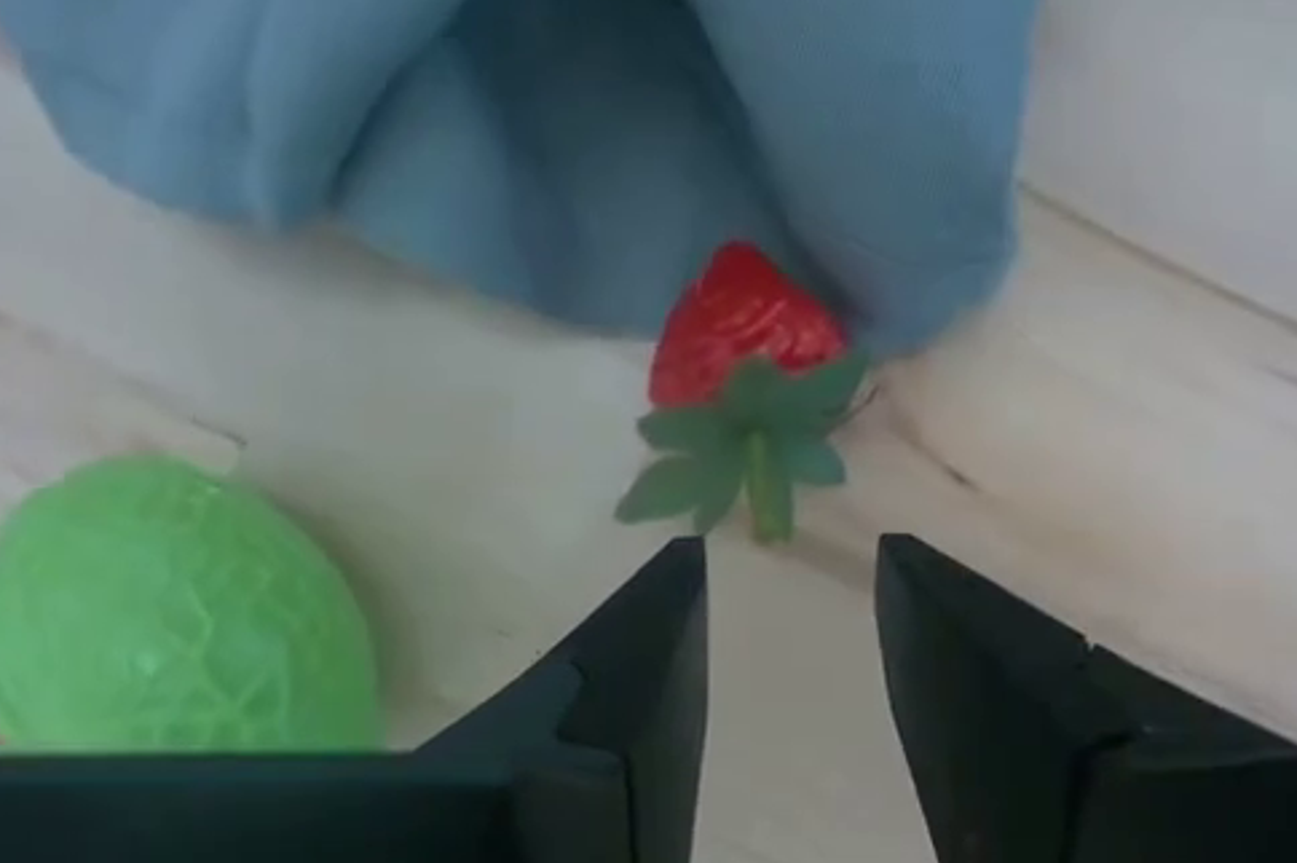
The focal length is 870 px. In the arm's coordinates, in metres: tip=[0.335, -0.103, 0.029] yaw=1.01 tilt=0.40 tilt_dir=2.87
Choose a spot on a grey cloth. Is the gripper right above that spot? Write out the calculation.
Grey cloth: pixel (566, 103)
Spot straight below the gripper: (801, 531)
Offset right in the image ≈ -0.040 m
Offset up in the image ≈ 0.075 m
Image right, in the arm's axes = (cos(yaw), sin(yaw)) = (cos(1.01), sin(1.01)) = (0.532, 0.847)
Image up, in the arm's axes = (-sin(yaw), cos(yaw)) = (-0.847, 0.532)
Move = offset right × image right + offset up × image up = -0.040 × (0.532, 0.847) + 0.075 × (-0.847, 0.532) = (-0.085, 0.006) m
New position = tip + move = (0.335, -0.103) + (-0.085, 0.006) = (0.250, -0.097) m
Distance to move = √((-0.085)² + 0.006²) = 0.085 m
Lined up (within 0.02 m)? 0.085 ≥ 0.02, so no
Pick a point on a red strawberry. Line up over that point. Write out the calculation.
Red strawberry: pixel (757, 371)
Spot straight below the gripper: (801, 531)
Offset right in the image ≈ -0.006 m
Offset up in the image ≈ 0.026 m
Image right, in the arm's axes = (cos(yaw), sin(yaw)) = (cos(1.01), sin(1.01)) = (0.532, 0.847)
Image up, in the arm's axes = (-sin(yaw), cos(yaw)) = (-0.847, 0.532)
Move = offset right × image right + offset up × image up = -0.006 × (0.532, 0.847) + 0.026 × (-0.847, 0.532) = (-0.025, 0.009) m
New position = tip + move = (0.335, -0.103) + (-0.025, 0.009) = (0.310, -0.094) m
Distance to move = √((-0.025)² + 0.009²) = 0.027 m
Lined up before moving (within 0.02 m)? 0.027 ≥ 0.02, so no
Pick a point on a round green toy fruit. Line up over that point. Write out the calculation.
Round green toy fruit: pixel (162, 617)
Spot straight below the gripper: (801, 531)
Offset right in the image ≈ -0.087 m
Offset up in the image ≈ -0.008 m
Image right, in the arm's axes = (cos(yaw), sin(yaw)) = (cos(1.01), sin(1.01)) = (0.532, 0.847)
Image up, in the arm's axes = (-sin(yaw), cos(yaw)) = (-0.847, 0.532)
Move = offset right × image right + offset up × image up = -0.087 × (0.532, 0.847) + (-0.008) × (-0.847, 0.532) = (-0.040, -0.078) m
New position = tip + move = (0.335, -0.103) + (-0.040, -0.078) = (0.295, -0.181) m
Distance to move = √((-0.040)² + (-0.078)²) = 0.088 m
Lined up before moving (within 0.02 m)? 0.088 ≥ 0.02, so no
